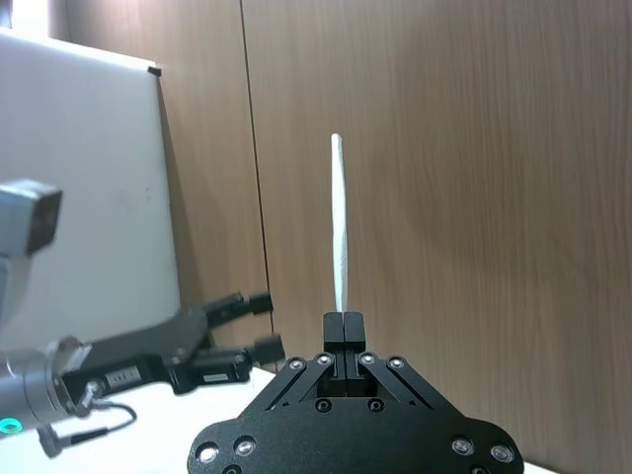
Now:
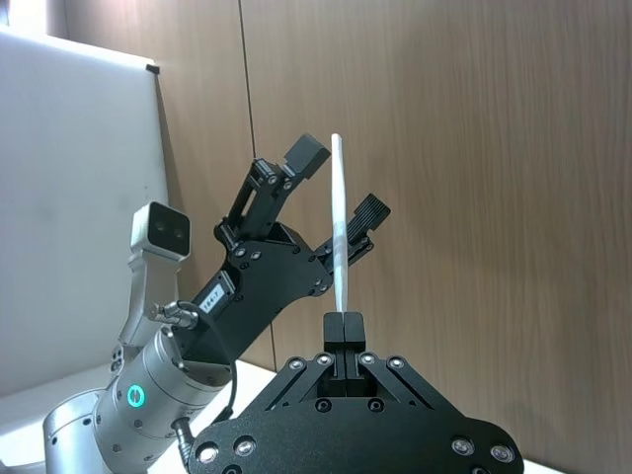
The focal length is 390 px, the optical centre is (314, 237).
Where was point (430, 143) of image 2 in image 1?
[430, 144]
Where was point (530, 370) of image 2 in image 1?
[531, 370]
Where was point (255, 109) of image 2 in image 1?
[256, 110]
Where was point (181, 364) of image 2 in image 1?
moved
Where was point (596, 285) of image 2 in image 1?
[597, 284]
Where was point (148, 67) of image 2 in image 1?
[150, 69]
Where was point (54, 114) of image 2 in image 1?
[56, 115]
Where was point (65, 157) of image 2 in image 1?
[67, 158]
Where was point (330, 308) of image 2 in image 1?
[330, 307]
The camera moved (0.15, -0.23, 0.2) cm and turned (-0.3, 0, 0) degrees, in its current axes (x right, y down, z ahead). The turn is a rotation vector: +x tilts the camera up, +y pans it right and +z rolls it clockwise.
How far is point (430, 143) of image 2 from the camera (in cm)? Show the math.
Match in image 1: (430, 144)
Lens distortion: small
With the camera's turn undone = (430, 144) rotated by (0.3, 0, 0) degrees = (430, 142)
Shift in y = 142 − 143 = -1 px, too small to triangulate
Estimated depth ≈ 41.2 cm
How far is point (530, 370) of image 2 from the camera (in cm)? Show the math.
Match in image 1: (531, 370)
Lens distortion: small
With the camera's turn undone = (531, 370) rotated by (0.3, 0, 0) degrees = (531, 368)
Shift in y = 368 − 370 = -2 px, too small to triangulate
Estimated depth ≈ 37.7 cm
